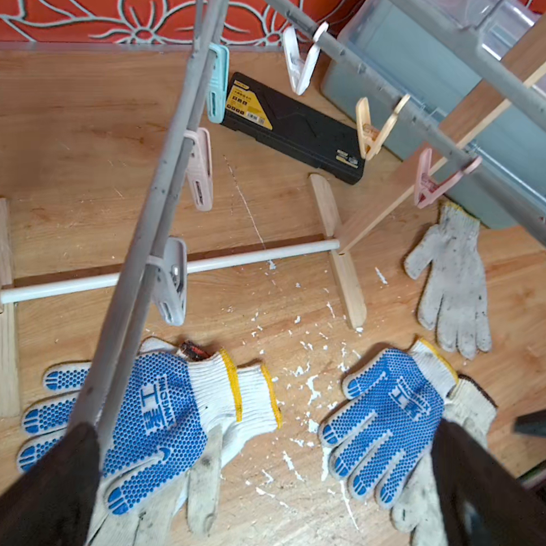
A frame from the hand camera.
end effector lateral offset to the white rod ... 0.20 m to the left.
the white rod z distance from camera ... 0.42 m.
